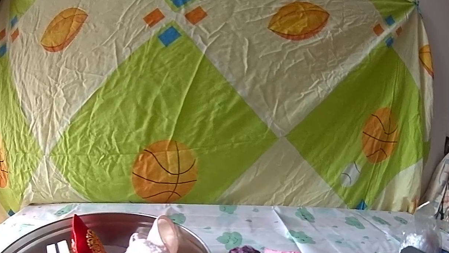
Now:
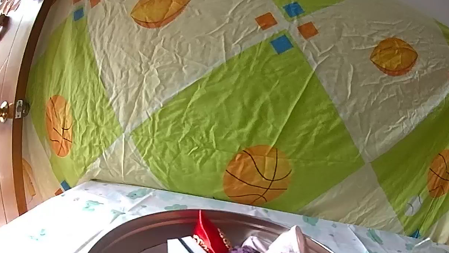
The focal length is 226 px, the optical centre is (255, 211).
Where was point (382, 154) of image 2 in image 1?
[298, 125]
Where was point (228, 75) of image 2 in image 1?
[121, 79]
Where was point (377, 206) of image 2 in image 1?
[306, 182]
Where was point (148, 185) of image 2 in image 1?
[73, 201]
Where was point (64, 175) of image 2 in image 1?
[8, 204]
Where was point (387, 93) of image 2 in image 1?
[292, 59]
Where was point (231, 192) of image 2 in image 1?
[143, 193]
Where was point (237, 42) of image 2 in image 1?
[127, 45]
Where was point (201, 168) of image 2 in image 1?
[111, 175]
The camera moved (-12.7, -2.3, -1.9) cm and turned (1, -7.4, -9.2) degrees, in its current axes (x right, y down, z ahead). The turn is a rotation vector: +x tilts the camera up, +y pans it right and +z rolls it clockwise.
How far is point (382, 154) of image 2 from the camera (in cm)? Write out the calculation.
Match in image 1: (298, 125)
Lens distortion: too large to triangulate
Estimated depth: about 47.8 cm
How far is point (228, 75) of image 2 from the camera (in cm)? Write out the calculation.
Match in image 1: (121, 79)
Lens distortion: too large to triangulate
Estimated depth: about 39.6 cm
